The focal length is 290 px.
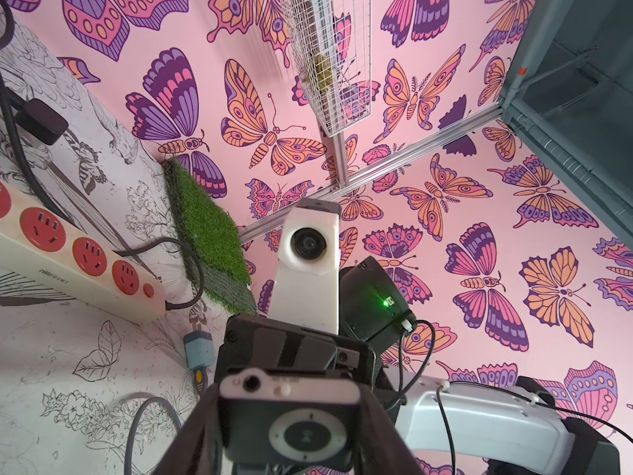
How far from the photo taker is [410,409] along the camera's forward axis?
0.281 meters

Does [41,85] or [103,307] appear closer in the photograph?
[103,307]

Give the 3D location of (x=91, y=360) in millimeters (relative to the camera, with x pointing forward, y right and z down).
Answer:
(245, -205, 105)

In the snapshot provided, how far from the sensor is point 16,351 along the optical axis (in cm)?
18.9

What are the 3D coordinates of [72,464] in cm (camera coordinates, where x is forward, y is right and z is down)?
(19.6, -17.9, 15.7)

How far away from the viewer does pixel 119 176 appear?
0.411 meters

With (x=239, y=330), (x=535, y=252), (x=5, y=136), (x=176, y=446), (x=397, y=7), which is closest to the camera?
(x=176, y=446)

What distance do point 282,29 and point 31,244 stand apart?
0.512 metres

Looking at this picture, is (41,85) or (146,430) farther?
(41,85)

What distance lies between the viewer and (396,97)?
76.6 centimetres

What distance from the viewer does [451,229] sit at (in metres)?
0.857

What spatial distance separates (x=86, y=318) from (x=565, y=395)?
90.3 cm

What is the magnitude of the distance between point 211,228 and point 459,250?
65.8 cm

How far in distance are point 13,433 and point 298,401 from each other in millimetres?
223

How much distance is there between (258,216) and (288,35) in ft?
1.691

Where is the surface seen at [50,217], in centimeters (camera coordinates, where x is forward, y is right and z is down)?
(22.6, -22.6, -1.6)

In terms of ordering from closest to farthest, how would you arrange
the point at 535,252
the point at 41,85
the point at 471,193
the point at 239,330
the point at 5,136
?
the point at 239,330 → the point at 5,136 → the point at 41,85 → the point at 535,252 → the point at 471,193

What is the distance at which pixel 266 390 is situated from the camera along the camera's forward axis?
0.269 ft

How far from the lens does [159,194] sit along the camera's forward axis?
519 mm

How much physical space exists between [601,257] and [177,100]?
102.0 cm

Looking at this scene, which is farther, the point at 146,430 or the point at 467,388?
the point at 467,388

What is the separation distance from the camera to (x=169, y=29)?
446 mm

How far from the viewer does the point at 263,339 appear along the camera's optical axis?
17.9 centimetres
